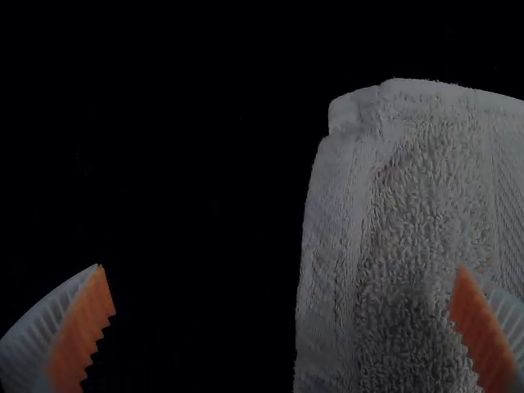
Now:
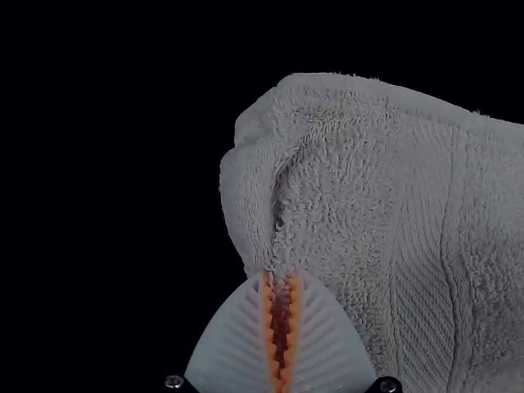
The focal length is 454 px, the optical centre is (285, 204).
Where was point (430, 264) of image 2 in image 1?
out of view
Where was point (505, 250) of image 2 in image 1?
out of view
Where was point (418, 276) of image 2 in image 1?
out of view
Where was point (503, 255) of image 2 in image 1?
out of view
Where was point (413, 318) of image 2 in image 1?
out of view
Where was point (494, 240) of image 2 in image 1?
out of view
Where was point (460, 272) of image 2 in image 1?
out of view
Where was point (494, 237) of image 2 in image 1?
out of view
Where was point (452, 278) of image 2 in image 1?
out of view
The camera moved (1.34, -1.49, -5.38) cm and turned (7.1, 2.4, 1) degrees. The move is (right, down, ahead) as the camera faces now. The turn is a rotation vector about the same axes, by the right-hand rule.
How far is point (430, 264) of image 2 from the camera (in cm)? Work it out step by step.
Same point in image 1: out of view, so can't triangulate
Estimated depth ≈ 15.6 cm
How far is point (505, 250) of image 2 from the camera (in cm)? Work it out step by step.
Same point in image 1: out of view, so can't triangulate
Estimated depth ≈ 15.5 cm
